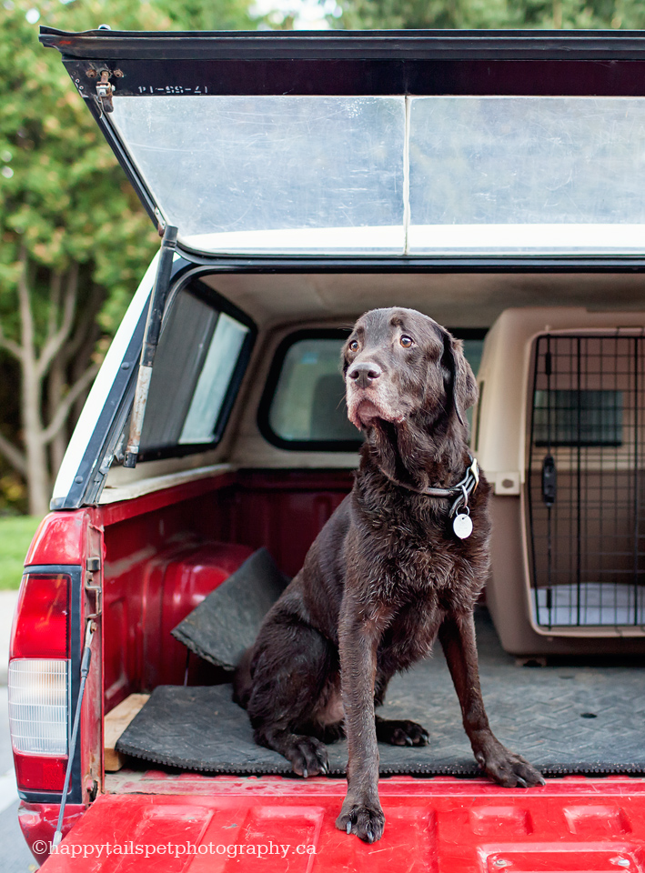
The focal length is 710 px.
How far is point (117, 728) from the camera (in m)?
2.344
